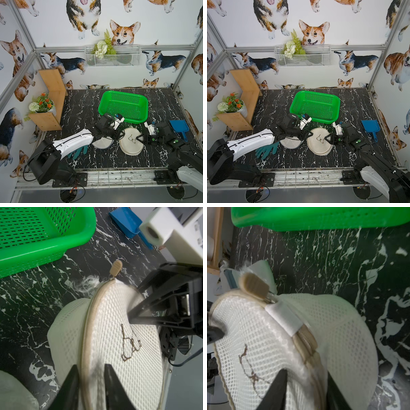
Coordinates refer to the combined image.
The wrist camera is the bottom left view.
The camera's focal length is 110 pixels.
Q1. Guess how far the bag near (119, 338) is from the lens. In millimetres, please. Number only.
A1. 126

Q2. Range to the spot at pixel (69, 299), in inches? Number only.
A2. 9.2

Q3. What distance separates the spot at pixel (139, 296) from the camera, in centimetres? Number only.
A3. 20.3

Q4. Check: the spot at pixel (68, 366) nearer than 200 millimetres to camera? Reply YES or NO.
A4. YES

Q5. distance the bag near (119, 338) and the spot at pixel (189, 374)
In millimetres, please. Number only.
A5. 393

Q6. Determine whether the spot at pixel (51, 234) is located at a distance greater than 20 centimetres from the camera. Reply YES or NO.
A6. YES

